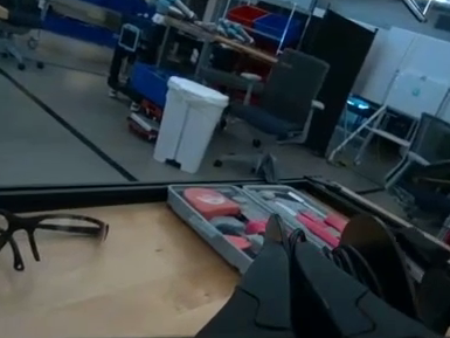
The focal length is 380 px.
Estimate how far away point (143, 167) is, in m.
2.618
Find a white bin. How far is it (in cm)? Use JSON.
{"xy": [194, 102], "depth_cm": 260.3}
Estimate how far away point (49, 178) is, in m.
2.004
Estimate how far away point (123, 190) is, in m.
0.422
